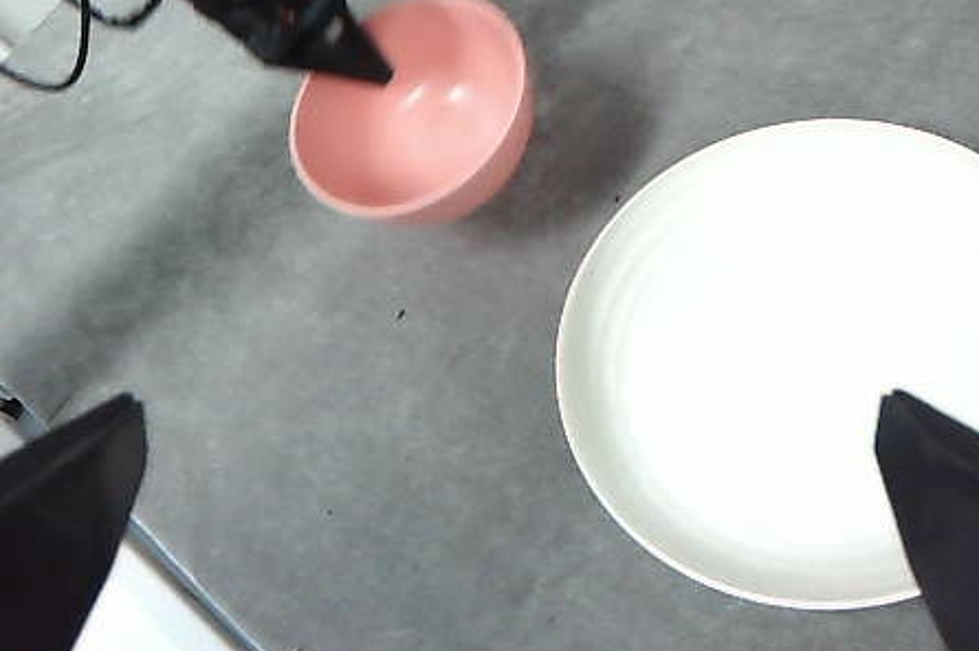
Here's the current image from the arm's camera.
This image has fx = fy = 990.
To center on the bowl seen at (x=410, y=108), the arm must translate left.
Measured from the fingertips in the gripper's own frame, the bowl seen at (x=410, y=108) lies 5cm left, 8cm down and 41cm forward.
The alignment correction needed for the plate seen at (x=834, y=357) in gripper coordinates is 13cm right and 13cm down.
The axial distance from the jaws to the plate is 24cm.
